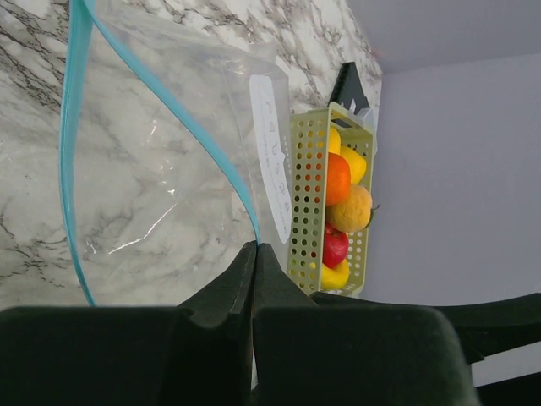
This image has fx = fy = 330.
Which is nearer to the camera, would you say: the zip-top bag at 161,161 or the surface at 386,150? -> The zip-top bag at 161,161 is closer.
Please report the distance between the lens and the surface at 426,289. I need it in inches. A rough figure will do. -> Roughly 33 in.
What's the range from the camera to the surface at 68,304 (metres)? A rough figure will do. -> 0.25 m.
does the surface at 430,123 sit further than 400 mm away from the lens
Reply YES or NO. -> YES
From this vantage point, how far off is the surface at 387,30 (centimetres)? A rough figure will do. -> Approximately 76 cm.
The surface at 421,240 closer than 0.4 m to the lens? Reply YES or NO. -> NO
